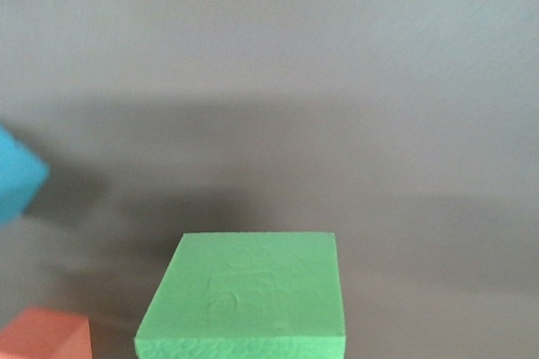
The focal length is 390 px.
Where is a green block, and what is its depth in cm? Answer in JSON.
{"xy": [241, 339], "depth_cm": 10.6}
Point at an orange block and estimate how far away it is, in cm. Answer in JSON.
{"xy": [38, 357], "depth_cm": 31.3}
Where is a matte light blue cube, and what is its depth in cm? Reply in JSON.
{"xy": [3, 175], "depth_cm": 27.9}
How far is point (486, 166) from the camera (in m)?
0.265
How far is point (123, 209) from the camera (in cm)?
31.5
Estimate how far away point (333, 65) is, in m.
0.251
